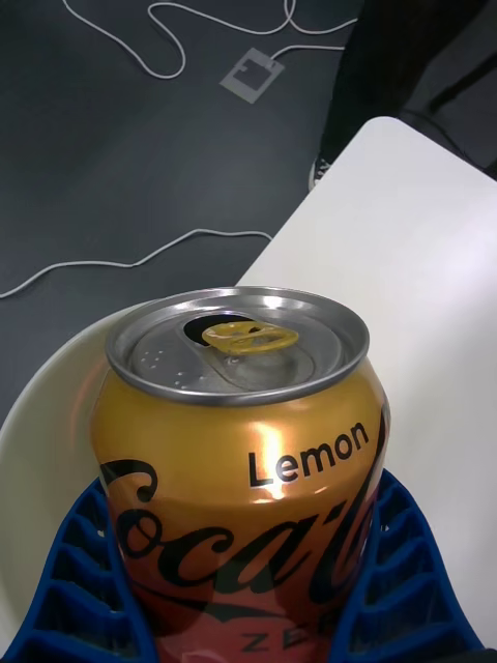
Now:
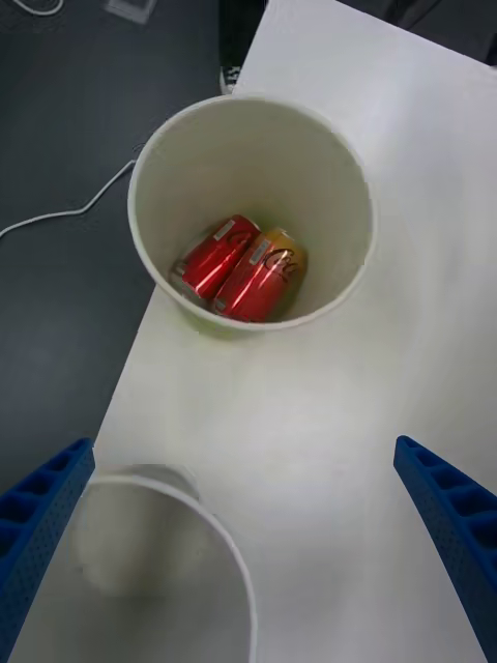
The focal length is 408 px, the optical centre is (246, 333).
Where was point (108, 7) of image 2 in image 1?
[223, 83]
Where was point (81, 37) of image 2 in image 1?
[190, 103]
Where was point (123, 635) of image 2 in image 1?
out of view
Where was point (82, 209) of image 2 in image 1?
[133, 262]
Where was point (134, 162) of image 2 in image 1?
[199, 228]
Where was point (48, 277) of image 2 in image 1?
[77, 319]
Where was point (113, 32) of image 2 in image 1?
[221, 104]
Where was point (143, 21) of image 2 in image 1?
[253, 100]
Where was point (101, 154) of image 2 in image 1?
[171, 213]
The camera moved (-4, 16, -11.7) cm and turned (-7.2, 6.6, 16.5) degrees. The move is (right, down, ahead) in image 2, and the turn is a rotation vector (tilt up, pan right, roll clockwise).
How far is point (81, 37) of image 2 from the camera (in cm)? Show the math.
Same point in image 1: (190, 103)
Lens distortion: small
Without the rotation = (190, 103) rotated by (7.2, -6.6, -16.5) degrees = (56, 58)
Disparity in x = 56 − 81 = -25 px
Pixels from centre = 56 − 246 = -190 px
Depth = (focal length × move right − pixels from centre × move ahead) / disparity = (408 × (-4) − (-190) × (-11.7)) / (-25) = (-1632 − 2223) / (-25) = -3855 / (-25) = 154.2 cm
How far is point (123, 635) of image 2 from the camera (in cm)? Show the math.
Same point in image 1: out of view, so can't triangulate
Depth by eye ≈ 41.2 cm
